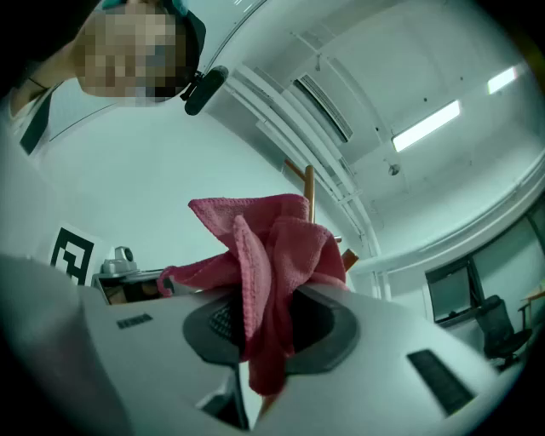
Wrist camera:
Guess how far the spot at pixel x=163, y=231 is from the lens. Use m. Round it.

0.50m.

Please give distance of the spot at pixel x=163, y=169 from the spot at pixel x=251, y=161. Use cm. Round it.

75cm.

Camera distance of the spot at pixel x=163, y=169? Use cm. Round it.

59cm.

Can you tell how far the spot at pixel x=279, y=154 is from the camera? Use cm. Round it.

159cm.

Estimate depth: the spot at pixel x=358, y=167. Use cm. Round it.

165cm.

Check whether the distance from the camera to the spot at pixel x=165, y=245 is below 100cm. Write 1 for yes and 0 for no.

1

